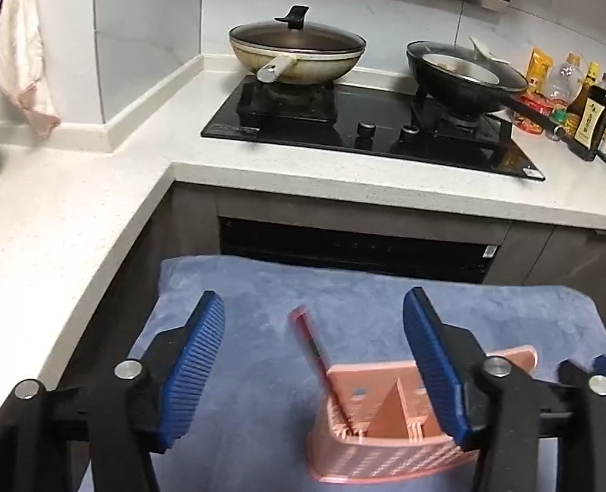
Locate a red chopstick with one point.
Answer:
(311, 343)

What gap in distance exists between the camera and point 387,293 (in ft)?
1.675

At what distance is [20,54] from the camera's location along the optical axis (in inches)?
17.04

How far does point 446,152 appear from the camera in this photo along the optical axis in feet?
2.410

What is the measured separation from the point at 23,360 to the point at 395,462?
37.2 cm

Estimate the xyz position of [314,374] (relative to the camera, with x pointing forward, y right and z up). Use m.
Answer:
(0.412, 0.012, -0.149)

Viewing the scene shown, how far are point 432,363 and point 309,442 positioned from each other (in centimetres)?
29.6

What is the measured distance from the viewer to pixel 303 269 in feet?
1.774

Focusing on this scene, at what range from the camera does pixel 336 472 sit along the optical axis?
294 mm

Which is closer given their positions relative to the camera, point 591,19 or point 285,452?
point 285,452

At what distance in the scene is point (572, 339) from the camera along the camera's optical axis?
1.476 feet

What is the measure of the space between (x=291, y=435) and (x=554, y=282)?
782mm

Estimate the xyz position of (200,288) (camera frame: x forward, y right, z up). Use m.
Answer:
(0.483, -0.135, -0.059)

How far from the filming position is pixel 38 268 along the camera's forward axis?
0.396 m

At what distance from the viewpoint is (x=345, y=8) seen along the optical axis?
2.995 ft

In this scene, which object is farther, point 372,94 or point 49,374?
point 372,94

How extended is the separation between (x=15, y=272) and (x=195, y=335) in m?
0.447
